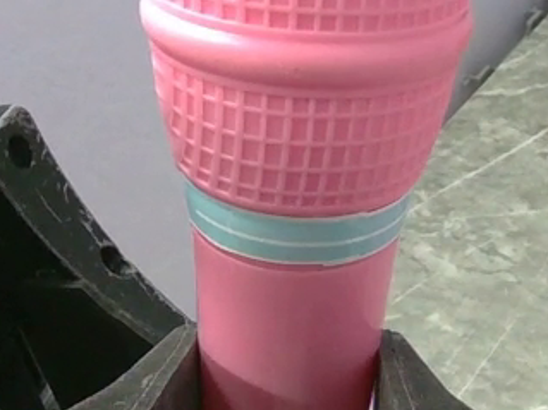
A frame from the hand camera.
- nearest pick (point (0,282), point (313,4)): point (313,4)
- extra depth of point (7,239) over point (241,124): 6.8 cm
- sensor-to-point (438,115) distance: 10.3 cm
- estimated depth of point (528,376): 50.1 cm
